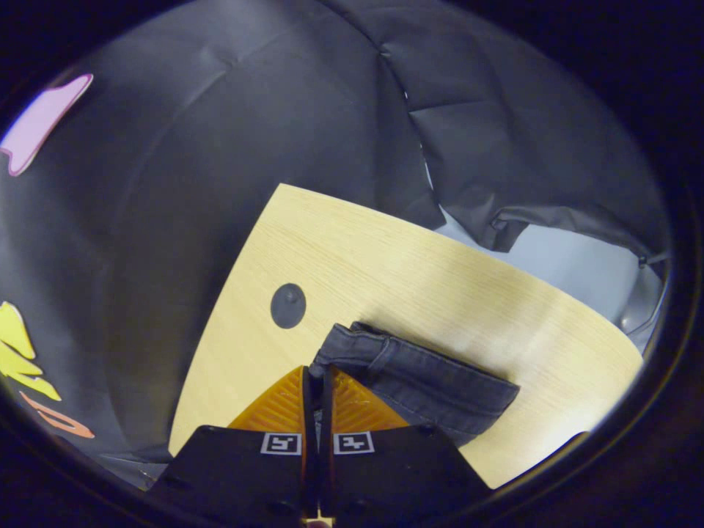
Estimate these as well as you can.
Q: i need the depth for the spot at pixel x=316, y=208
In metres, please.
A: 0.281 m from the camera.
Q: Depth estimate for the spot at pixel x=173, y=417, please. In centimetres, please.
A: Depth: 36.4 cm.
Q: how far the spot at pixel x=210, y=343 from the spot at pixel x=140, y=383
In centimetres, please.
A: My estimate is 21.8 cm.
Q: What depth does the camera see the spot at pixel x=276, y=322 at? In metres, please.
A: Estimated at 0.262 m.
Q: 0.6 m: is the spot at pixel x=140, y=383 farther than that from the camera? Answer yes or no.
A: no
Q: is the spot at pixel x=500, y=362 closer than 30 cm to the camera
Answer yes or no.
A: yes
